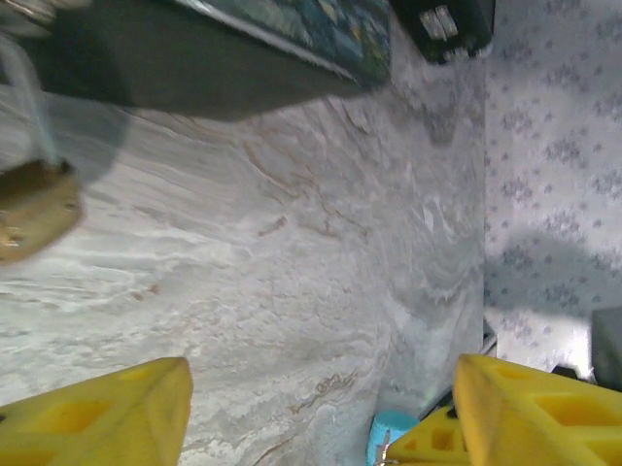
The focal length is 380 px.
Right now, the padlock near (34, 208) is 94 millimetres from the gripper tips.
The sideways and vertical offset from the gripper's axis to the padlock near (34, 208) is 83 millimetres to the left and 31 millimetres up.
